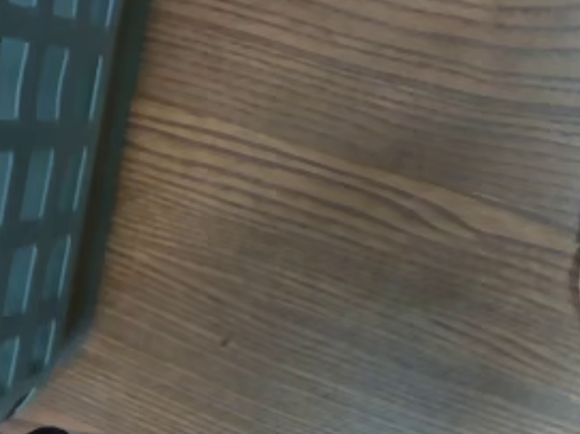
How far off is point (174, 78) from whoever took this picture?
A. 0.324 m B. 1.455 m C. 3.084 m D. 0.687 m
A. 0.324 m
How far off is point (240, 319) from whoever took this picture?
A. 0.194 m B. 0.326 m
B. 0.326 m
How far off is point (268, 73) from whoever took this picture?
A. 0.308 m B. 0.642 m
A. 0.308 m
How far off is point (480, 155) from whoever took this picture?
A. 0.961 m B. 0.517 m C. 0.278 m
C. 0.278 m
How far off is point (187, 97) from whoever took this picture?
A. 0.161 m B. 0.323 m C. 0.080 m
B. 0.323 m
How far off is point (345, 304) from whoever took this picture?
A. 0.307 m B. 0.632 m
A. 0.307 m
